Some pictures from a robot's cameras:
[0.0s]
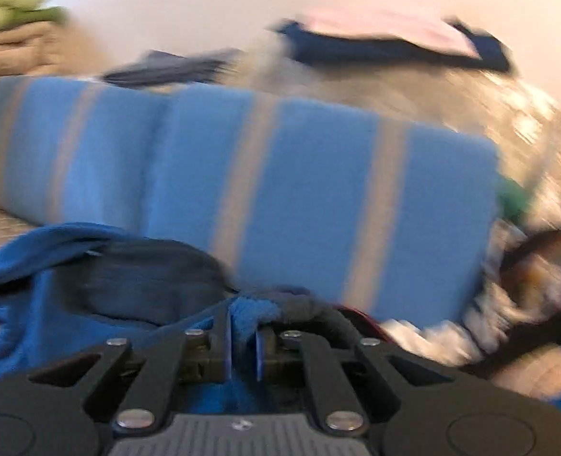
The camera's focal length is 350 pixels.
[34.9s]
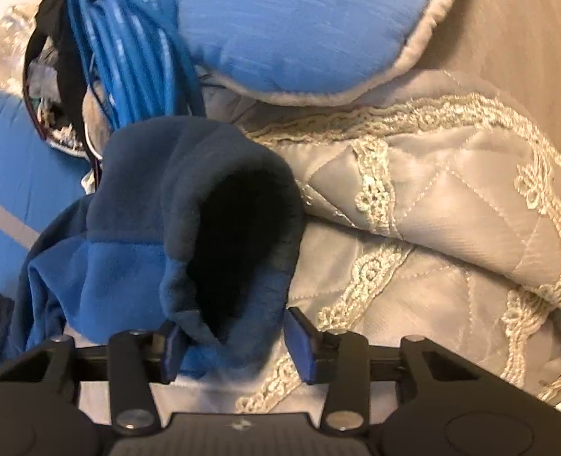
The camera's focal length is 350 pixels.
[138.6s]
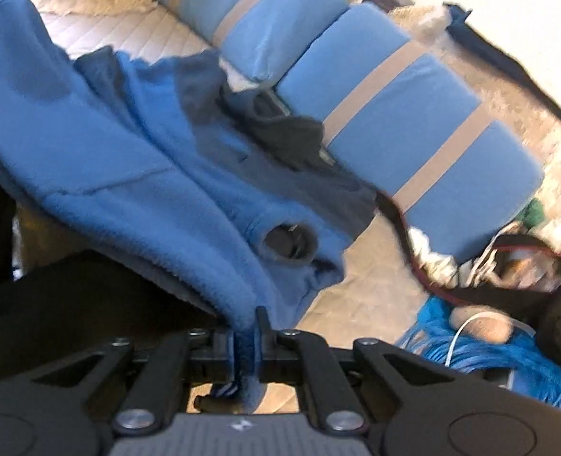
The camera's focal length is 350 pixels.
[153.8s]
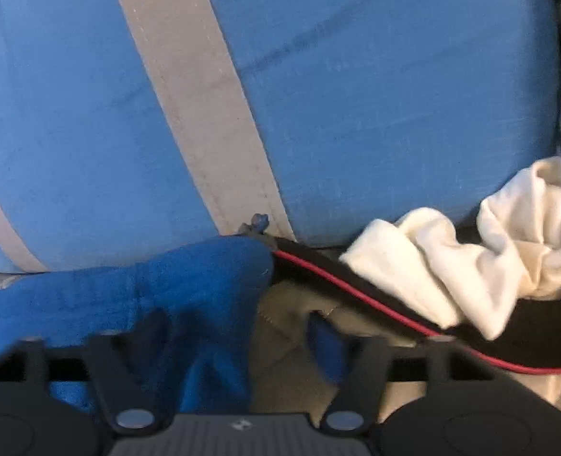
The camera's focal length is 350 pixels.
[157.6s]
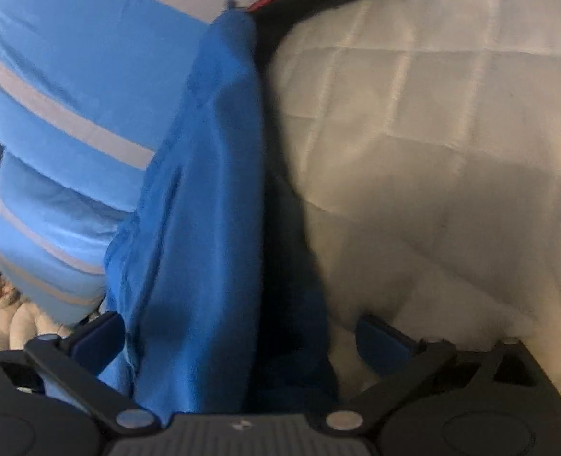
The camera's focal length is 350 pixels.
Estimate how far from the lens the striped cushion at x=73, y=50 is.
26.4 centimetres.
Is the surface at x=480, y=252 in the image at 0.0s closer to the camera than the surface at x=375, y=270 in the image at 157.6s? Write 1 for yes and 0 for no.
0
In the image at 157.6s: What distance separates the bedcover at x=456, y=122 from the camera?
12.7 centimetres.
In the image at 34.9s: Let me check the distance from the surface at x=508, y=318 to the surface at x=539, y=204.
4.8 centimetres.
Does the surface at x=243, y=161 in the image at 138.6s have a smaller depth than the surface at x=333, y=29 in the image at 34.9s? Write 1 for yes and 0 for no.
0
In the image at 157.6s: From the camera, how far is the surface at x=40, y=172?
49.0 centimetres.
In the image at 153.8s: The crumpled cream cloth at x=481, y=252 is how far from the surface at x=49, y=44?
23.9 centimetres.
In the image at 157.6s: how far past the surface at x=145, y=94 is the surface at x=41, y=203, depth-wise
21.6 centimetres.
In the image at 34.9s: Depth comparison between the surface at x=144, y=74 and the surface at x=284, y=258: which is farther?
The surface at x=144, y=74.
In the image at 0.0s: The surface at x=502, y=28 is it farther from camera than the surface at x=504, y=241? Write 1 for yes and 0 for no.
1
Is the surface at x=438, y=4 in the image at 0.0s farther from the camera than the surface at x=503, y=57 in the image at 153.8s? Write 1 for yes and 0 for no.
1
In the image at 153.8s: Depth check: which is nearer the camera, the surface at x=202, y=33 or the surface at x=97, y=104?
The surface at x=202, y=33.
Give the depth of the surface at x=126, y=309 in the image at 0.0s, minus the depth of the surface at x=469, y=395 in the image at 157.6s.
36.5 centimetres.
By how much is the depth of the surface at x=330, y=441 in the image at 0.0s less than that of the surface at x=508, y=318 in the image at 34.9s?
7.2 centimetres.
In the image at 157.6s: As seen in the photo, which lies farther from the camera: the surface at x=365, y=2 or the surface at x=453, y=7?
The surface at x=365, y=2.
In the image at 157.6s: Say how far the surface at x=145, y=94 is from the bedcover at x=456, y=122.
28.1 centimetres.
